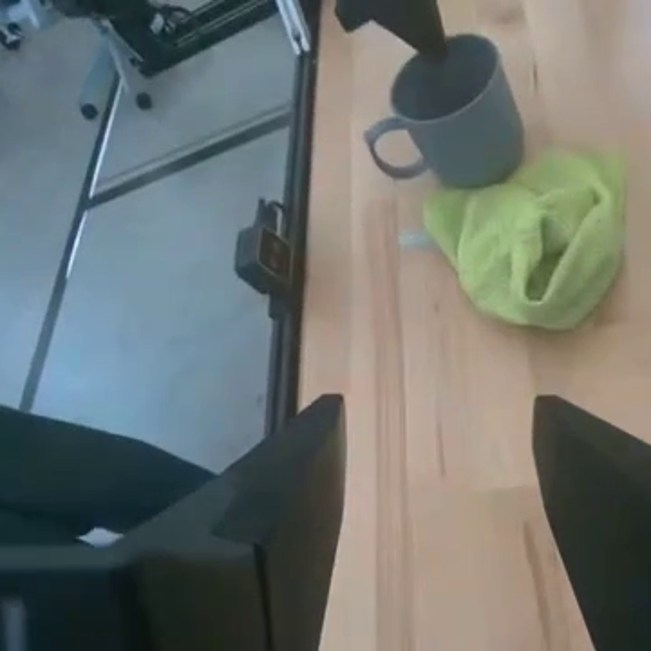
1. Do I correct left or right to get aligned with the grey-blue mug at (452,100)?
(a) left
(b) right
b
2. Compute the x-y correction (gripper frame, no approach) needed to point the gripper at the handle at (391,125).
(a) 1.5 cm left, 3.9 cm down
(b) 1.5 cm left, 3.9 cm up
b
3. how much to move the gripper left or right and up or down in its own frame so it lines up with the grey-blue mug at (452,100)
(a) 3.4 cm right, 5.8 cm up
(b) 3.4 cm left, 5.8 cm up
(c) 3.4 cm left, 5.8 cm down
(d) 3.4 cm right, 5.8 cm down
a
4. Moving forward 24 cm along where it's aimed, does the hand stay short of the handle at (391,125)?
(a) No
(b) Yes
b
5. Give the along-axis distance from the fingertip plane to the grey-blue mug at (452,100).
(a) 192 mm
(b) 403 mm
b
